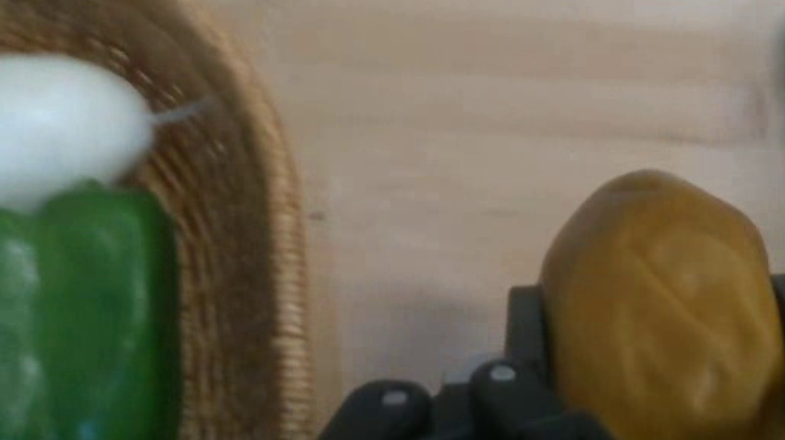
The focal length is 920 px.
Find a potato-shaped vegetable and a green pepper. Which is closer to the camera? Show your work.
Potato-shaped vegetable: at (668, 323), depth ≈ 15.5 cm
Green pepper: at (78, 344), depth ≈ 24.4 cm
Comparison: 15.5 < 24.4
Closer to the camera: potato-shaped vegetable
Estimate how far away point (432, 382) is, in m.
0.311
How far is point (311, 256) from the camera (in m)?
0.322
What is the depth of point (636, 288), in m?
0.160
